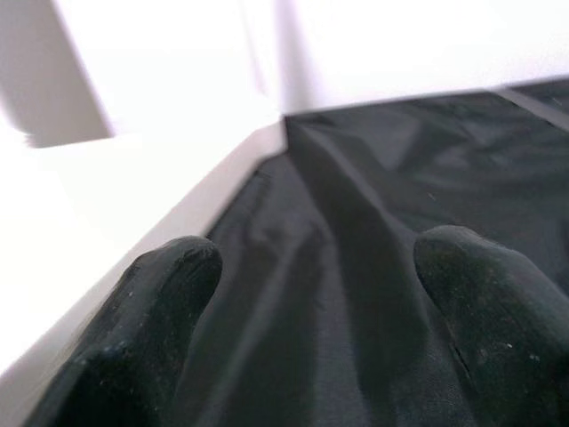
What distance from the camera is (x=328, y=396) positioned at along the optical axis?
0.15m

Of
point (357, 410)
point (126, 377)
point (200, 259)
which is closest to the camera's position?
point (126, 377)

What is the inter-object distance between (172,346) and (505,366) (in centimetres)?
6.1

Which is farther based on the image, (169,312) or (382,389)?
(382,389)

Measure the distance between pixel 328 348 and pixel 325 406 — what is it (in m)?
0.03

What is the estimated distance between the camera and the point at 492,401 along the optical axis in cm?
6.5

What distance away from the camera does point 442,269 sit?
0.08 meters

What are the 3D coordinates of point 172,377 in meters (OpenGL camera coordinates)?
(-0.023, -0.034, -0.073)

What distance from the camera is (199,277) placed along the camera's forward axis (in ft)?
0.28

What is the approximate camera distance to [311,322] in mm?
183

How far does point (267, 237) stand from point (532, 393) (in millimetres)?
206

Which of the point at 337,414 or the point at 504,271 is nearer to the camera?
the point at 504,271

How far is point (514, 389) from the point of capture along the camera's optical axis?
0.06 m

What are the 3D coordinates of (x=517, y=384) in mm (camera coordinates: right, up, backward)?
(40, -30, -61)

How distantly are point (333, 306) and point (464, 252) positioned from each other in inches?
4.60

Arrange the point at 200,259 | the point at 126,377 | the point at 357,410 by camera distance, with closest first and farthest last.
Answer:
the point at 126,377 → the point at 200,259 → the point at 357,410

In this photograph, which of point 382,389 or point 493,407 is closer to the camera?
point 493,407

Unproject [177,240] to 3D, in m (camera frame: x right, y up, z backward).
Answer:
(-0.028, -0.008, -0.093)

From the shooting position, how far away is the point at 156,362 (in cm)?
6.4

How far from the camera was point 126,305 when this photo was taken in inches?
2.60

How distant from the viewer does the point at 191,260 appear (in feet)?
0.27

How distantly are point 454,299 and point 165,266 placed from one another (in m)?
0.06
